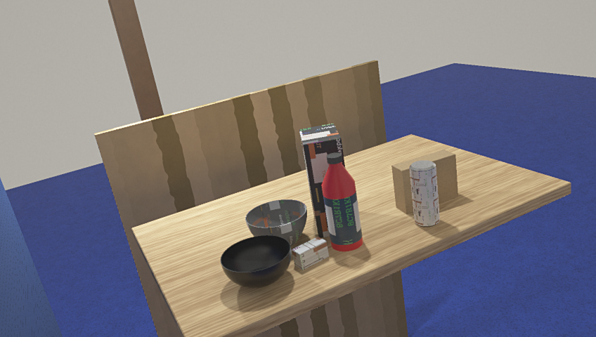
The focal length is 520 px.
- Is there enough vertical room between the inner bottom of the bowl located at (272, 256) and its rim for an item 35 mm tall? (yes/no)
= Yes.
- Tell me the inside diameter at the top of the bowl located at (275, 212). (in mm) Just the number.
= 131
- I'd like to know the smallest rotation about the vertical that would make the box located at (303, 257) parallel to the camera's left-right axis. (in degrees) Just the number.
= 35
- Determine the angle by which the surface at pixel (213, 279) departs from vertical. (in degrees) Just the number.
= 90
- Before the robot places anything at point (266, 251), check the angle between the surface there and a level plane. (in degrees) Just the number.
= 58
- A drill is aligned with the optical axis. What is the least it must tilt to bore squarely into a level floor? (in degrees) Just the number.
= 70
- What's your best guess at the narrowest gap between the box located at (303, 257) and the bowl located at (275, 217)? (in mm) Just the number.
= 44
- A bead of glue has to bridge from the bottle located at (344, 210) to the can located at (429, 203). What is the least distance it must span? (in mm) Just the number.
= 122
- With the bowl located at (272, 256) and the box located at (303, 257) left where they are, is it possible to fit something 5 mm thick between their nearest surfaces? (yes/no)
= Yes.
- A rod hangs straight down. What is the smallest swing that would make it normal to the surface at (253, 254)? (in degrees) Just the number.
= 56
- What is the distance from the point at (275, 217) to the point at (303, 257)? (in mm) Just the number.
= 192
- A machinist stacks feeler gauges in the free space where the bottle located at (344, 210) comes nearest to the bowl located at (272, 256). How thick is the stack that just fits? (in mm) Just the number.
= 98
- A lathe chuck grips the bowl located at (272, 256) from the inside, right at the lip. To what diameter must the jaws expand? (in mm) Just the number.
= 133
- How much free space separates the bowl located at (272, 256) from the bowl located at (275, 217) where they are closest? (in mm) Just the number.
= 15
